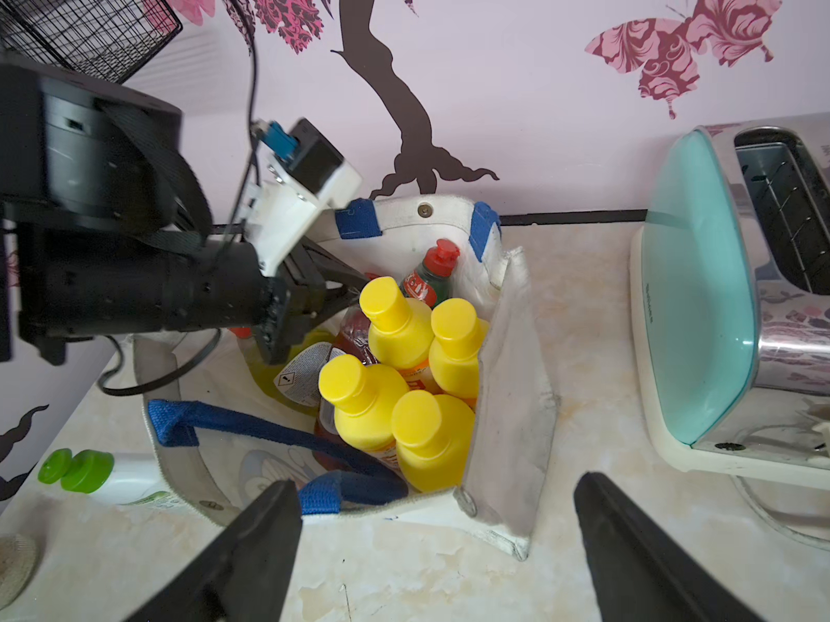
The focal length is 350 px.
**Question:** Suppose the green cap at (55,467) gets packed so it sits right over the yellow-green bottle at (432,420). In the photo, does the green cap at (55,467) move right or left?
(A) left
(B) right
**Answer:** (B)

**Question:** If you number the objects in this photo along a horizontal line so that the green cap at (55,467) gets a larger number than the yellow-green bottle at (432,420), do you start counting from the left or right?
(A) right
(B) left
**Answer:** (A)

**Question:** Using a heat-style depth colormap where near is light and far is dark, would the red-capped bottle at (425,286) or the yellow-green bottle at (432,420) be the lighter patch? Choose the red-capped bottle at (425,286) or the yellow-green bottle at (432,420).
(A) the red-capped bottle
(B) the yellow-green bottle
**Answer:** (B)

